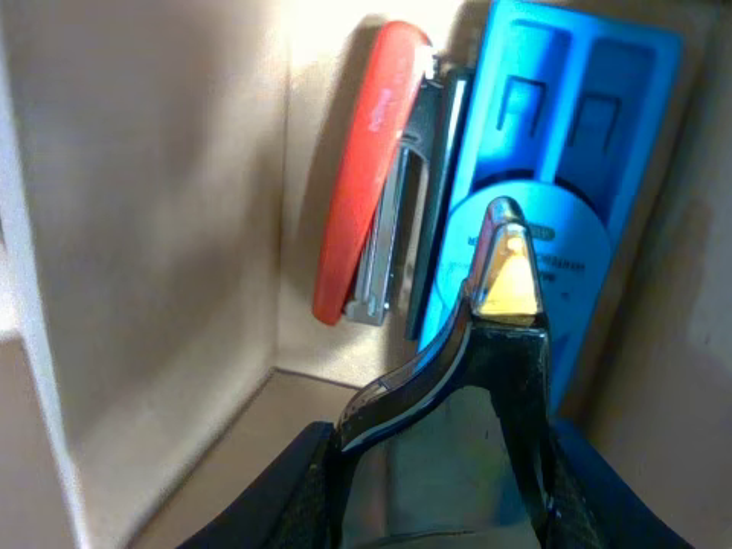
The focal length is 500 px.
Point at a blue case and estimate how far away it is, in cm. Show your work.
Position in the image: (577, 69)
Opposite edges: (453, 182), (625, 224)
Size in the image = √((625 - 453)² + (224 - 182)²) = 177 px
True size ≈ 5.2 cm
Depth = focal length × true size / size in the image = 500 × 5.2 / 177 = 14.7 cm
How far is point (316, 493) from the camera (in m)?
0.075
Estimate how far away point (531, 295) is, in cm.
7.1
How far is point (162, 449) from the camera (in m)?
0.141
